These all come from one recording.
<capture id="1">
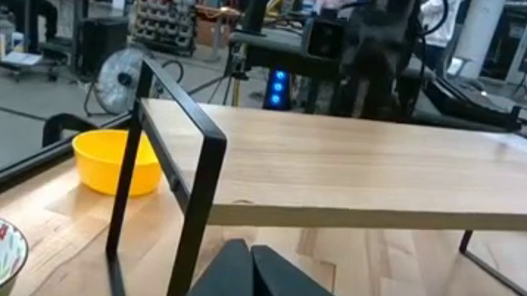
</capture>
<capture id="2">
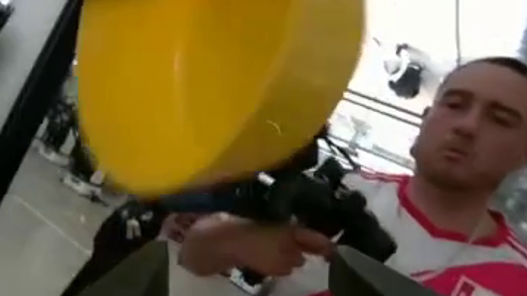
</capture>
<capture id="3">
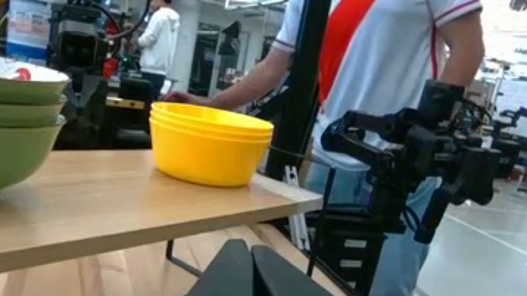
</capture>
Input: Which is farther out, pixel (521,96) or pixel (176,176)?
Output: pixel (521,96)
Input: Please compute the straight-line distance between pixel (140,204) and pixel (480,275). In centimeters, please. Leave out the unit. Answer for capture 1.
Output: 40.3
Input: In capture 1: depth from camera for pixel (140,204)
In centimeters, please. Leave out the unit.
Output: 51.5
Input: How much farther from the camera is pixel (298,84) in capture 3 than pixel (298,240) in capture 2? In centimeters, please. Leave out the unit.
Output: 19.5
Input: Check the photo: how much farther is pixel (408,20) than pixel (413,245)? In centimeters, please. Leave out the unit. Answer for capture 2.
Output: 276.4
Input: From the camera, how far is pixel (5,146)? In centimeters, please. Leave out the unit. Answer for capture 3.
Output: 26.1
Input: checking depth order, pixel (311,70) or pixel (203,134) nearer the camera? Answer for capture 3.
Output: pixel (203,134)
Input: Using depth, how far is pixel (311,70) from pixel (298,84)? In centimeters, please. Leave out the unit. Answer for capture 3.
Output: 3.3
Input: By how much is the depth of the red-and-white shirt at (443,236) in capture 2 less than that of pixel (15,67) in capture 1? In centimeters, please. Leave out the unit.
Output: 224.5
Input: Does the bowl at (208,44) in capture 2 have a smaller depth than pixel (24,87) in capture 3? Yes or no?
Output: yes
